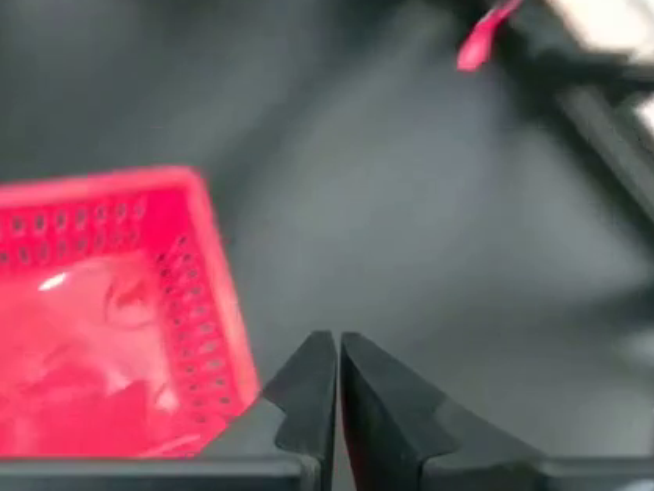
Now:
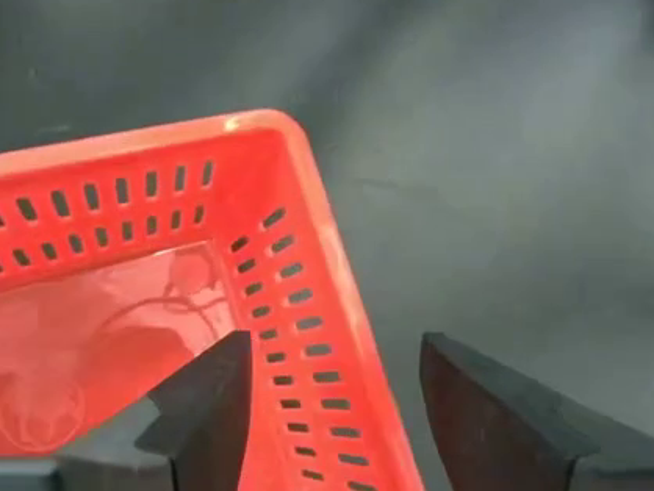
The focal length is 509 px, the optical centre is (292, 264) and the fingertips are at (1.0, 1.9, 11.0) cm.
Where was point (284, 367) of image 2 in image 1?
[192, 360]
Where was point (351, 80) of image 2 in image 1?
[261, 149]
